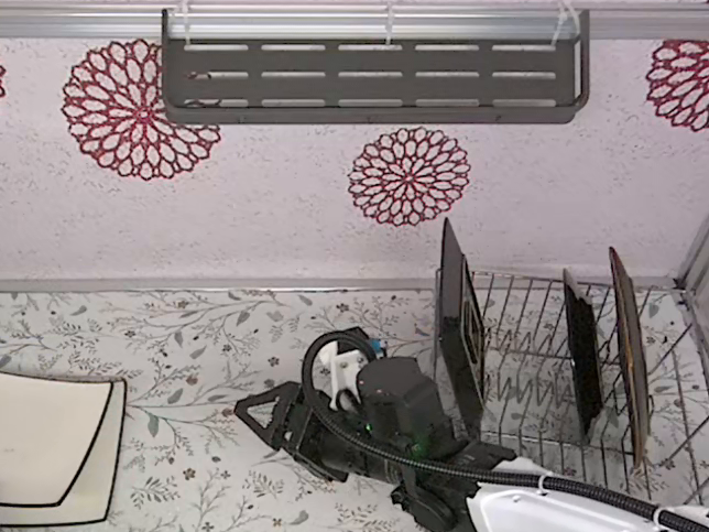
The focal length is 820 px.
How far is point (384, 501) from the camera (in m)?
1.008
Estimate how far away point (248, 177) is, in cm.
113.6
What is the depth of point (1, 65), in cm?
99.9
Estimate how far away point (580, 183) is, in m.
1.154
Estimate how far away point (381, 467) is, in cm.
73.8
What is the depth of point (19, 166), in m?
1.110
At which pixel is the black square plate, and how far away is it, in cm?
(460, 333), 92.2 cm
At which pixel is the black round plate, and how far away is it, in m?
(581, 317), 0.953 m
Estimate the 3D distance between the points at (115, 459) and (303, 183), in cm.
46.0
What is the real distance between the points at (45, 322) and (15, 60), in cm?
36.6
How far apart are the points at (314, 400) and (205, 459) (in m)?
0.321
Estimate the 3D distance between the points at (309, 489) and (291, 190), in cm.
42.5
